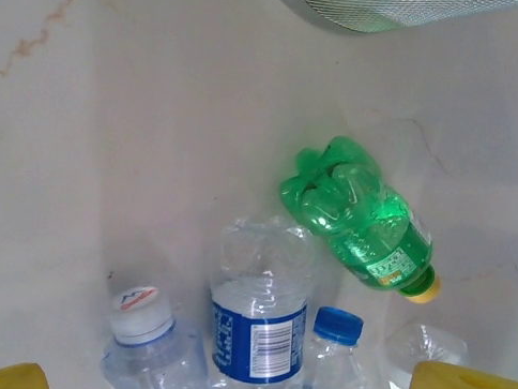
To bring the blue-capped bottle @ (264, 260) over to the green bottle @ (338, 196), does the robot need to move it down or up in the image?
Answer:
Up
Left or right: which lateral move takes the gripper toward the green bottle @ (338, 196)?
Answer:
Right
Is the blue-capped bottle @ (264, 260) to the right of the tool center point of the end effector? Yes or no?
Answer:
Yes
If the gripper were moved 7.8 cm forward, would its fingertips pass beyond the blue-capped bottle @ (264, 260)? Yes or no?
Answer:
No
